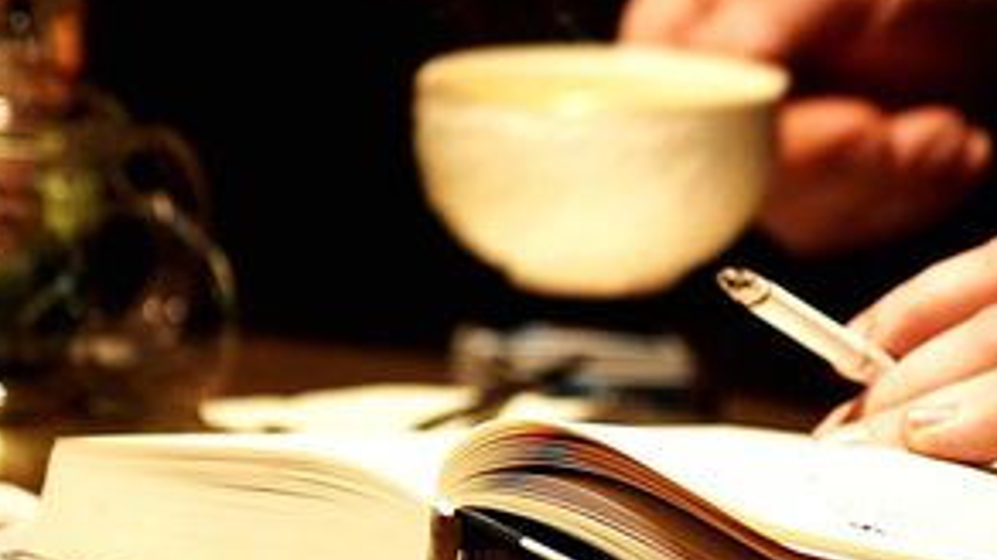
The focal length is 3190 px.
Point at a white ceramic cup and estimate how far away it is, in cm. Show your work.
Pixel: (595, 158)
Edges: (418, 158), (773, 162)
Size in the image = √((773 − 418)² + (162 − 158)²) = 355 px
True size ≈ 9.0 cm
Depth = focal length × true size ÷ size in the image = 3190 × 9.0 ÷ 355 = 80.9 cm
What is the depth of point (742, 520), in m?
0.571
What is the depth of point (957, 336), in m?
0.673
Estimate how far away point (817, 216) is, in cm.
97.6
